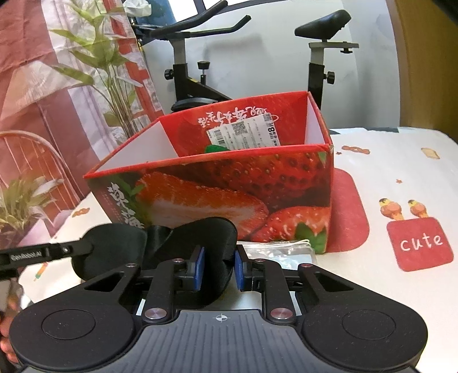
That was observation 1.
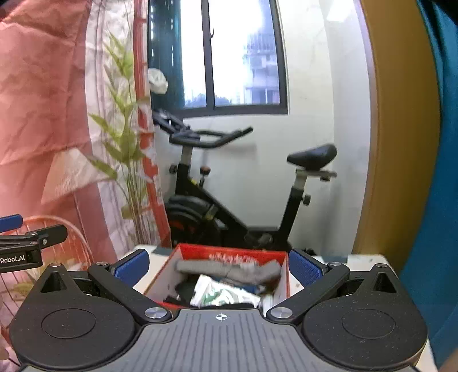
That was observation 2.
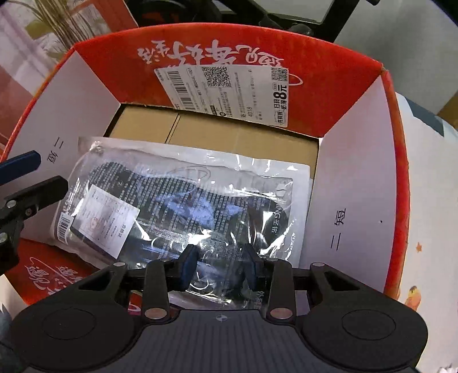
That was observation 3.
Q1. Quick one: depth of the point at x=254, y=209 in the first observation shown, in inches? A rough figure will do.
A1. 8 inches.

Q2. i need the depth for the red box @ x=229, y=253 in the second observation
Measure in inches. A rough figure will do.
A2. 23 inches.

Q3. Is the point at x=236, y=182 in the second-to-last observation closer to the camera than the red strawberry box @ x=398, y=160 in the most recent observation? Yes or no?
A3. No.

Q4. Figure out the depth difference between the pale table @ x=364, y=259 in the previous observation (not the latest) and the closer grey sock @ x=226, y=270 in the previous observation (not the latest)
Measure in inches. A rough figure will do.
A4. 4 inches.

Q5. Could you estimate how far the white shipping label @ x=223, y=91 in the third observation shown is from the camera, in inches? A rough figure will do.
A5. 7 inches.

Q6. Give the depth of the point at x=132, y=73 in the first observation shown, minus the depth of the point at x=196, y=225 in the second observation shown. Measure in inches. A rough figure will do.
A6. -20 inches.

